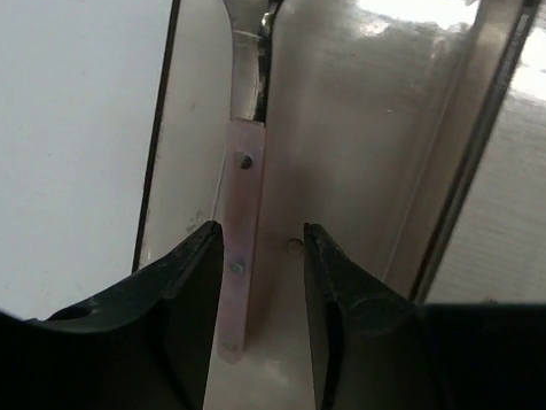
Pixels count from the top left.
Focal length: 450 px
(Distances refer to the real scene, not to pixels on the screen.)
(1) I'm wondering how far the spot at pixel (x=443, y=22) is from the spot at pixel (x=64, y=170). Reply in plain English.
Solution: The spot at pixel (x=64, y=170) and the spot at pixel (x=443, y=22) sit about 16.9 centimetres from each other.
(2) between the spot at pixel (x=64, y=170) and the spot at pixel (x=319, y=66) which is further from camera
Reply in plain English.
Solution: Seen from the camera, of the spot at pixel (x=64, y=170) and the spot at pixel (x=319, y=66) the further one is the spot at pixel (x=64, y=170).
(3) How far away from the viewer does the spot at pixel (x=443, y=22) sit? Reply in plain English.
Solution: Looking through the camera, the spot at pixel (x=443, y=22) is about 14.5 centimetres away.
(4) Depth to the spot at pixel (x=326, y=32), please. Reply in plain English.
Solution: The distance from the camera to the spot at pixel (x=326, y=32) is 15.5 centimetres.
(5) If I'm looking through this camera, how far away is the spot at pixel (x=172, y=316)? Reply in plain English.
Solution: The spot at pixel (x=172, y=316) appears at a camera distance of 7.8 centimetres.
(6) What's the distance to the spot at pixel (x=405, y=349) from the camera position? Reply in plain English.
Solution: The spot at pixel (x=405, y=349) appears at a camera distance of 3.7 centimetres.
